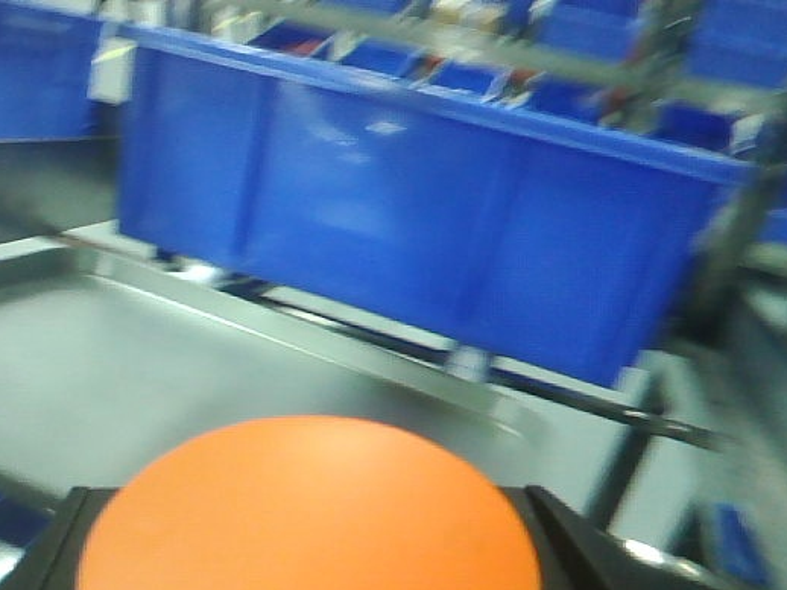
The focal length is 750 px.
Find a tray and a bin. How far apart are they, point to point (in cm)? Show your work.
Tray: pixel (52, 380), depth ≈ 37.7 cm
Bin: pixel (432, 213), depth ≈ 56.0 cm
Offset across the image ≈ 24.8 cm
Depth offset = 56.0 - 37.7 = 18.3 cm
Straight-line distance = sqrt(offset across the image^2 + depth offset^2) = sqrt(24.8^2 + 18.3^2) = 30.8 cm
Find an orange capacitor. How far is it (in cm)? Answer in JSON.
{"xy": [310, 578], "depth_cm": 7.3}
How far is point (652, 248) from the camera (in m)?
0.517
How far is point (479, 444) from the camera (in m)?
0.417
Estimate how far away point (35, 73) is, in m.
0.854
